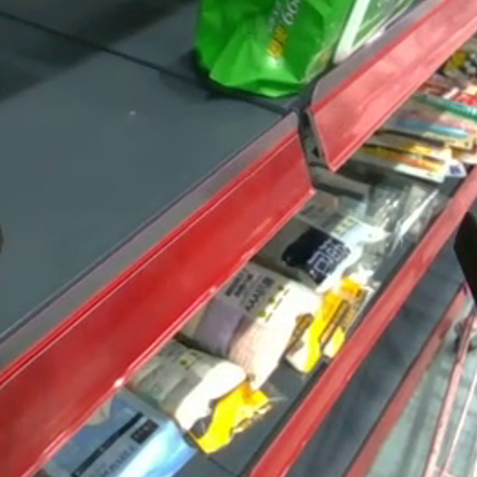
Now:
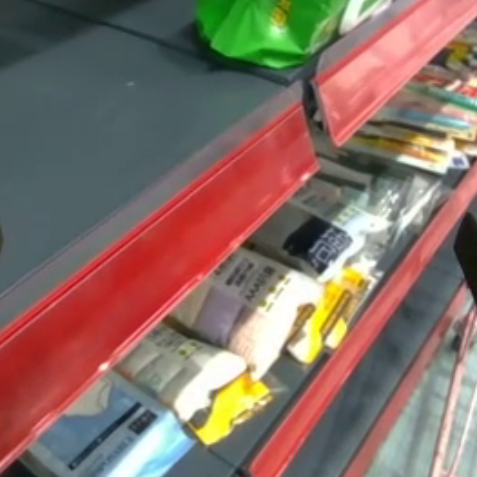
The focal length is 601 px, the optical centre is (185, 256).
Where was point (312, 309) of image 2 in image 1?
[311, 319]
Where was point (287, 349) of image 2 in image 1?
[286, 358]
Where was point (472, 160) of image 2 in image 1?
[469, 168]
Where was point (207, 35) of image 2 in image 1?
[206, 65]
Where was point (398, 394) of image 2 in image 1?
[398, 395]
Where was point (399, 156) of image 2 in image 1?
[397, 166]
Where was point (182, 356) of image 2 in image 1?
[183, 366]
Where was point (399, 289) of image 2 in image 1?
[397, 296]
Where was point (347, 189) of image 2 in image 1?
[345, 199]
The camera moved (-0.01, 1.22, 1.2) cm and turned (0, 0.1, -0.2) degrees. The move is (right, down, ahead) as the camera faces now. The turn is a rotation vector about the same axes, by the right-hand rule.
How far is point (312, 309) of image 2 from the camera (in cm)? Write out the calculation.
Match in image 1: (311, 319)
Lens distortion: small
With the camera's turn undone = (311, 319) rotated by (0, -0.1, 0.2) degrees = (310, 319)
Shift in y = 319 - 309 = 10 px
Pixels from centre = 319 - 256 = 63 px
Depth = (focal length * move down - pixels from centre * move ahead) / shift = (601 * 1.22 - 63 * 1.2) / 10 = (733.22 - 75.6) / 10 = 657.62 / 10 = 65.8 cm
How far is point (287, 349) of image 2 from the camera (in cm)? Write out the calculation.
Match in image 1: (286, 358)
Lens distortion: small
With the camera's turn undone = (286, 358) rotated by (0, -0.1, 0.2) degrees = (285, 358)
Shift in y = 358 - 349 = 9 px, too small to triangulate
Depth by eye ~ 68.1 cm
